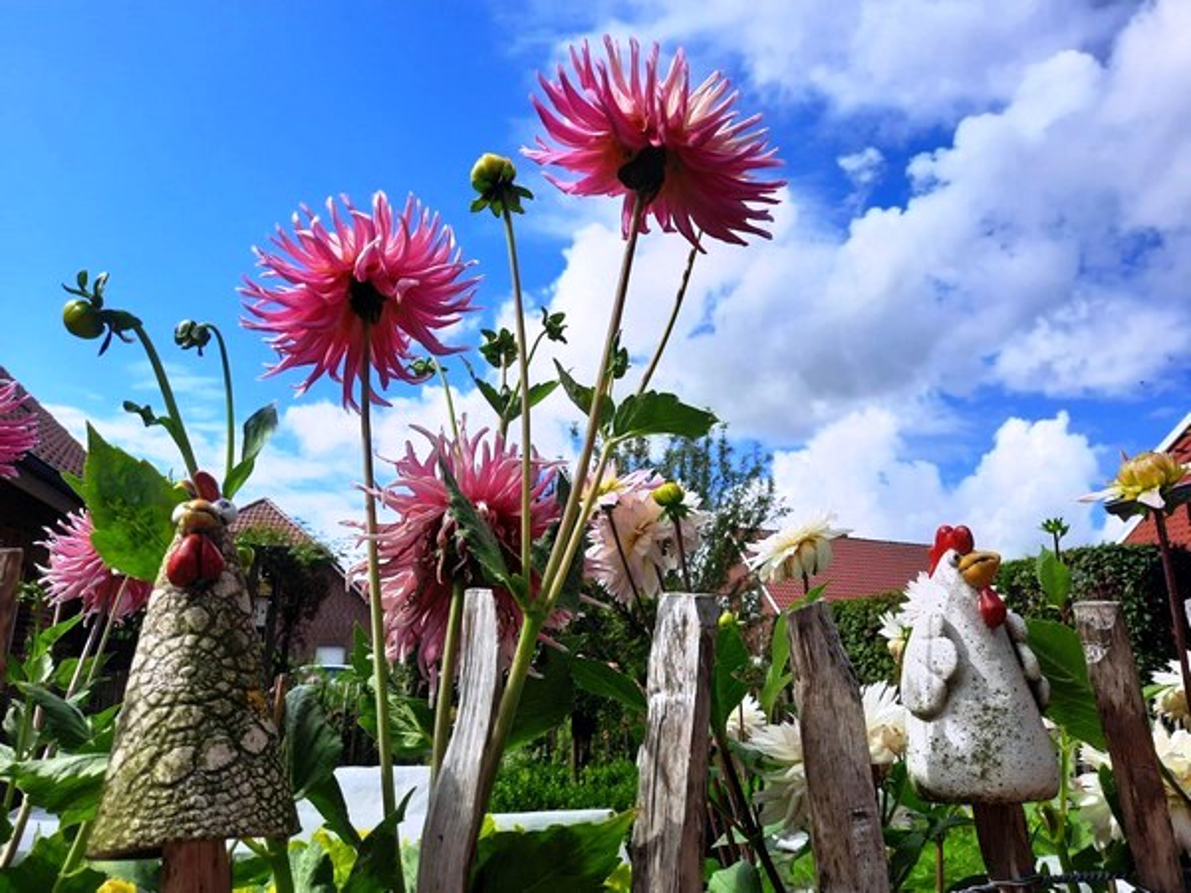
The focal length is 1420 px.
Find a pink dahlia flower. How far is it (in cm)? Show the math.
Location: (658, 143)
Endpoints: (538, 80), (775, 203)
Apparent size = √((775 − 538)² + (203 − 80)²) = 267 px
True size ≈ 18.0 cm
Distance = focal length × true size / apparent size = 1420 × 18.0 / 267 = 95.7 cm
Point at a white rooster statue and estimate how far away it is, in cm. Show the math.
Location: (971, 685)
Endpoints: (943, 526), (993, 802)
Apparent size = √((993 − 943)² + (802 − 526)²) = 280 px
True size ≈ 21.5 cm
Distance = focal length × true size / apparent size = 1420 × 21.5 / 280 = 109.0 cm
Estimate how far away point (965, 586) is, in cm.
112.9
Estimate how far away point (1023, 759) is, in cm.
106.5
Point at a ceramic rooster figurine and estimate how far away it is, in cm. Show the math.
Location: (193, 707)
Endpoints: (185, 842), (209, 477)
Apparent size = √((209 − 185)² + (842 − 477)²) = 366 px
True size ≈ 21.8 cm
Distance = focal length × true size / apparent size = 1420 × 21.8 / 366 = 84.6 cm
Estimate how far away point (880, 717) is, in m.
1.209
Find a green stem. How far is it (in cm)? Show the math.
Location: (594, 421)
Endpoints: (550, 604), (642, 199)
Apparent size = √((642 − 550)² + (604 − 199)²) = 415 px
True size ≈ 26.8 cm
Distance = focal length × true size / apparent size = 1420 × 26.8 / 415 = 91.7 cm
